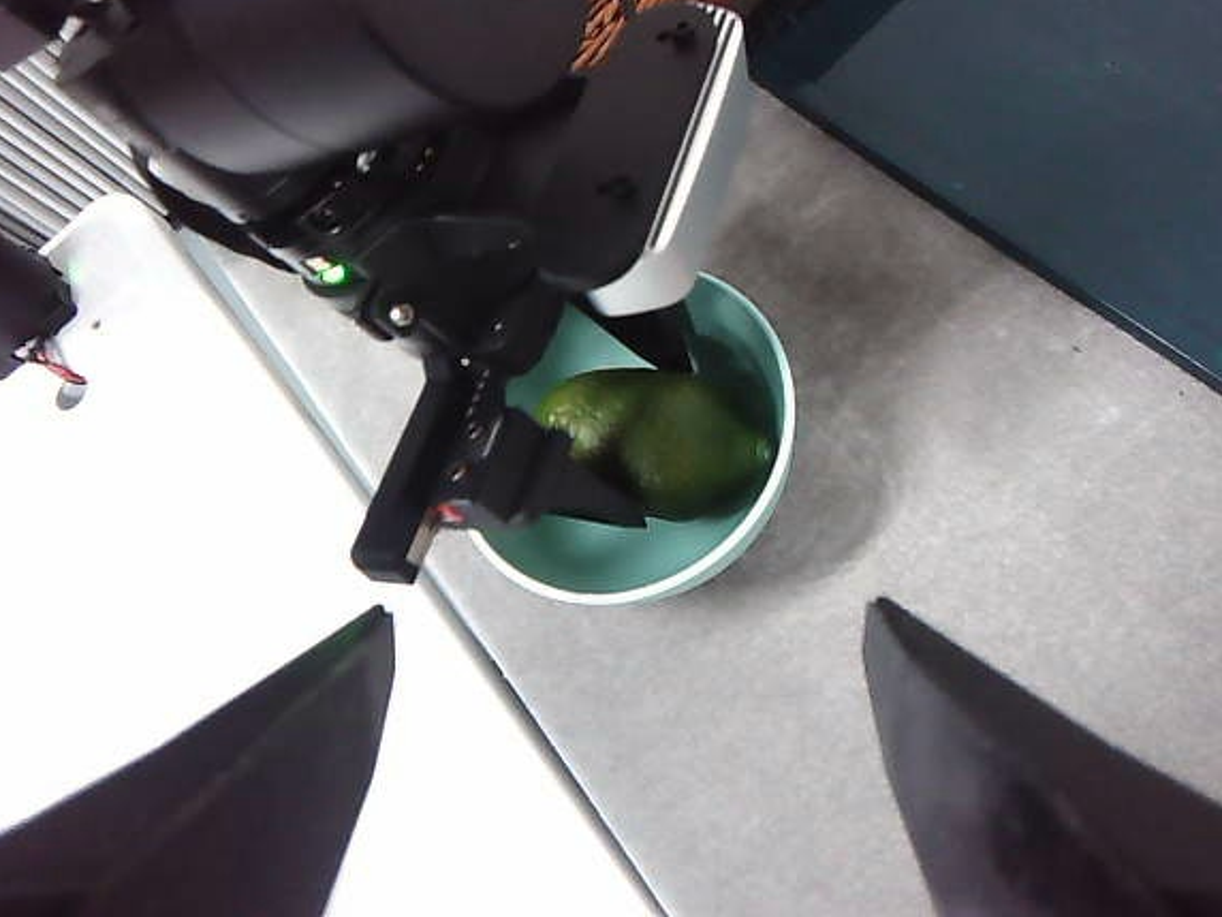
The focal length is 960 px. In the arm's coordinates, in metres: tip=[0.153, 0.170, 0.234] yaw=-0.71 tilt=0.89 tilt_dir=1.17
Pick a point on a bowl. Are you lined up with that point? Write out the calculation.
Bowl: pixel (562, 558)
Going straight down, the gripper lands at: (865, 783)
Error right in the picture ≈ -0.090 m
Error up in the picture ≈ 0.071 m
Picture right, in the arm's axes = (cos(yaw), sin(yaw)) = (cos(-0.71), sin(-0.71)) = (0.758, -0.652)
Picture up, in the arm's axes = (-sin(yaw), cos(yaw)) = (0.652, 0.758)
Move = error right × picture right + error up × picture up = -0.090 × (0.758, -0.652) + 0.071 × (0.652, 0.758) = (-0.022, 0.112) m
Goal = tip + move = (0.153, 0.170) + (-0.022, 0.112) = (0.131, 0.282) m
Distance to move = √((-0.022)² + 0.112²) = 0.114 m
Lined up (within 0.02 m)? 0.114 ≥ 0.02, so no
